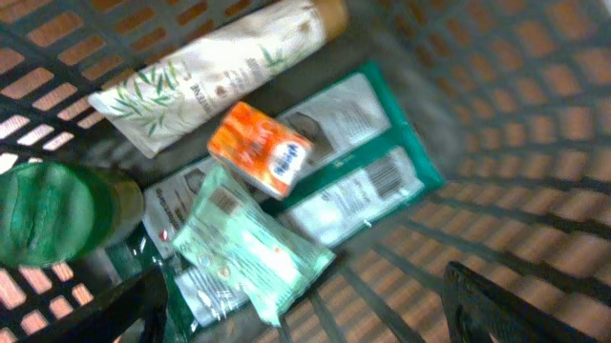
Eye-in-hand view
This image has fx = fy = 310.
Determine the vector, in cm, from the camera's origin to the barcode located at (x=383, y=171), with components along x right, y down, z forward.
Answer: (7.3, -0.1, 29.3)
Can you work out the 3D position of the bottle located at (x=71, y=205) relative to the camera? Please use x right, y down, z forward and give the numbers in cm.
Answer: (-14.2, 2.0, 18.6)
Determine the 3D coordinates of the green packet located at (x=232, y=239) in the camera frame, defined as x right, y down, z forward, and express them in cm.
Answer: (-5.8, 5.3, 24.3)
